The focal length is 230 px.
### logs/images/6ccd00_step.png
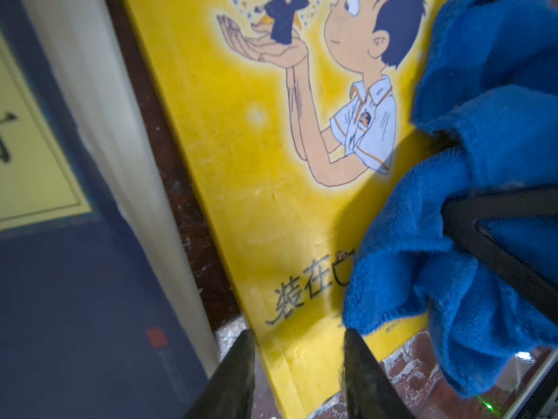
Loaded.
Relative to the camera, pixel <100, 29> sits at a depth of 75 millimetres.
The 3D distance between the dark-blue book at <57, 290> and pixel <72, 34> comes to 74 millimetres.
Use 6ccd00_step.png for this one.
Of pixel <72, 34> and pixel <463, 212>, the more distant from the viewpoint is pixel <463, 212>.
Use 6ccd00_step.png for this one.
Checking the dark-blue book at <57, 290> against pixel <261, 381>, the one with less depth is the dark-blue book at <57, 290>.
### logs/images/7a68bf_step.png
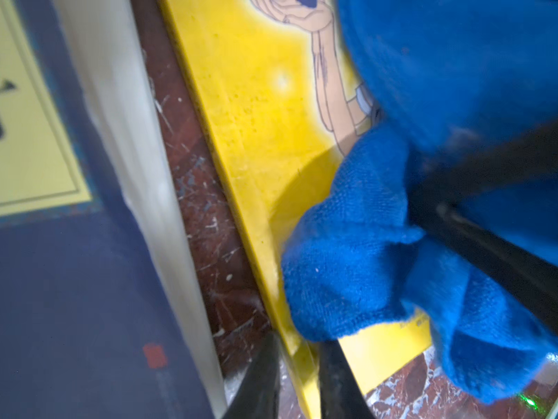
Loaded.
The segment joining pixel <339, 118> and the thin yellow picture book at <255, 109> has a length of 32 millimetres.
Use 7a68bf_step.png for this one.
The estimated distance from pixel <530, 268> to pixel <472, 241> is 14 millimetres.
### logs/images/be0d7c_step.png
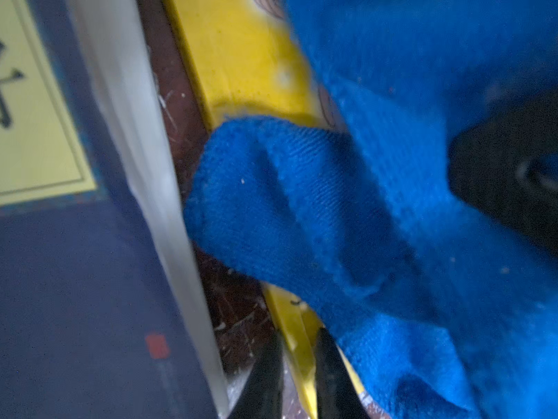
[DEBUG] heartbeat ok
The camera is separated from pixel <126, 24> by 70 millimetres.
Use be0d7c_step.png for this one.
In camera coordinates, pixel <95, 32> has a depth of 68 millimetres.
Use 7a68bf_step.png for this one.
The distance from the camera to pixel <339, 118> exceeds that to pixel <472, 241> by 22 millimetres.
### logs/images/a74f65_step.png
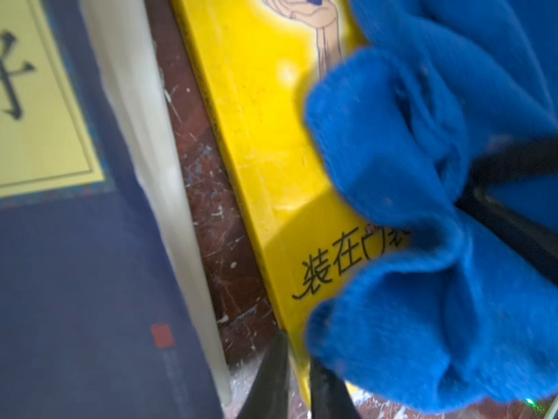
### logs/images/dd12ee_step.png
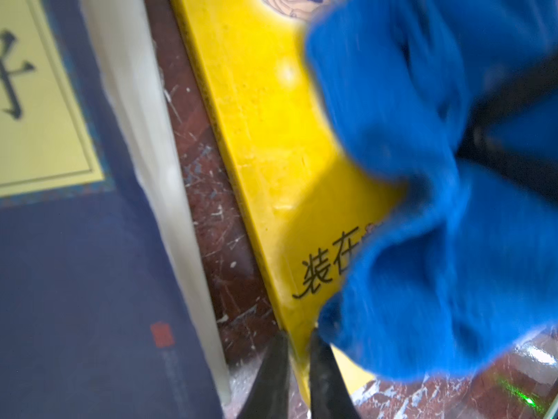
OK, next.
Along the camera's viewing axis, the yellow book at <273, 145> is 86 millimetres out.
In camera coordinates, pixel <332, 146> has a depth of 92 millimetres.
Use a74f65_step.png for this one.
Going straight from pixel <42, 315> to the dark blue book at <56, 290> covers 7 millimetres.
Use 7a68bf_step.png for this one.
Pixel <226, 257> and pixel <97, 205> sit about 42 millimetres from each other.
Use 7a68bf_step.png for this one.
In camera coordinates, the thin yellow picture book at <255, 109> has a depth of 80 millimetres.
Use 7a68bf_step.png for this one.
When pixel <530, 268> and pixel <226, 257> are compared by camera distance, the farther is pixel <226, 257>.
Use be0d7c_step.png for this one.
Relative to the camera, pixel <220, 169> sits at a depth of 76 millimetres.
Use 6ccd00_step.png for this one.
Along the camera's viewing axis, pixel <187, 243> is 94 millimetres out.
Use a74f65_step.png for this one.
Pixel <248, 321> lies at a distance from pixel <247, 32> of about 101 millimetres.
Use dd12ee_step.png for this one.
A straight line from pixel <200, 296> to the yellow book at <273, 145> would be 58 millimetres long.
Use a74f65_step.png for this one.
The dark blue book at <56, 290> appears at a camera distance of 73 millimetres.
